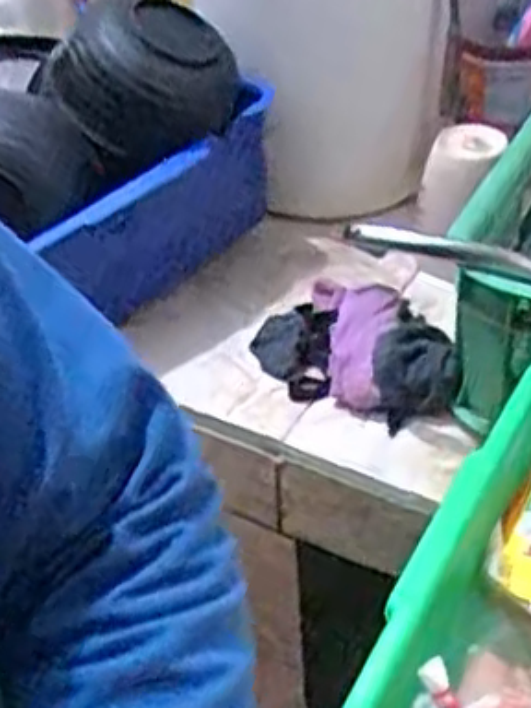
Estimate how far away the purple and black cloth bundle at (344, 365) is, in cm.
78.1
